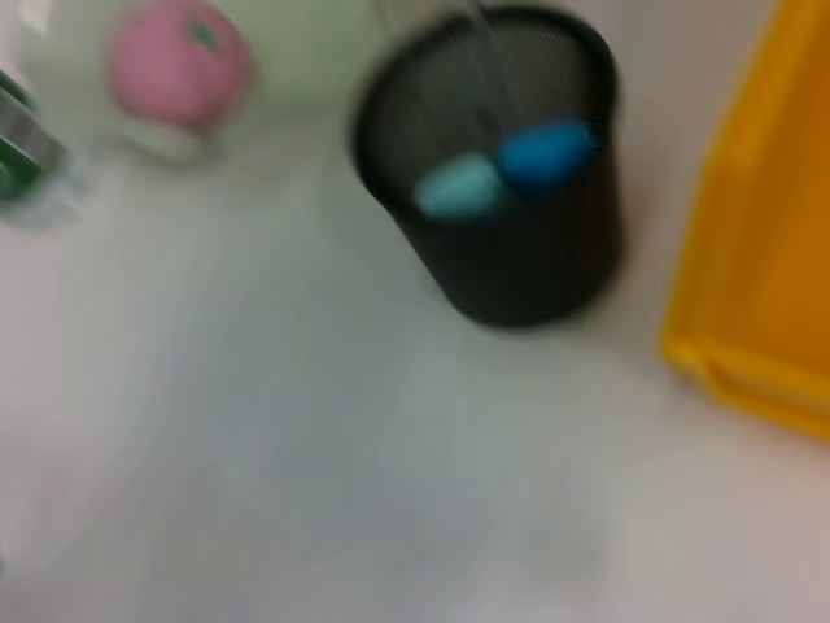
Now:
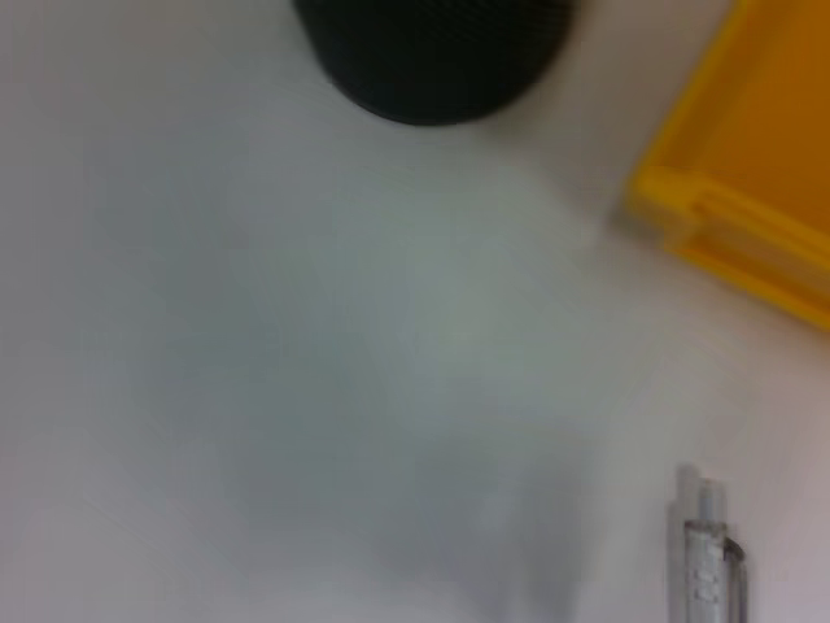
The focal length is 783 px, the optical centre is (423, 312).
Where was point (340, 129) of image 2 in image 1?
[466, 333]
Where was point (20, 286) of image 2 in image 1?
[254, 468]
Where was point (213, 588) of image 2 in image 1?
out of view
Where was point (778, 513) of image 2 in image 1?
out of view
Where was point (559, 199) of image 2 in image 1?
[633, 364]
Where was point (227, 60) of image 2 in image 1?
[386, 298]
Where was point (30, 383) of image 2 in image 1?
[261, 538]
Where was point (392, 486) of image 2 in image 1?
[528, 600]
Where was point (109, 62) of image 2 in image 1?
[309, 310]
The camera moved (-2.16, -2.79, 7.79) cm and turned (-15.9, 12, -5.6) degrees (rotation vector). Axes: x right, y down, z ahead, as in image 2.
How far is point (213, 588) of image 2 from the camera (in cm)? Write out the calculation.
In image 1: out of view, so can't triangulate
Depth by eye: about 22.3 cm
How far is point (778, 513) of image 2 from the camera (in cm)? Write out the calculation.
In image 1: out of view, so can't triangulate
Depth by eye: about 21.5 cm
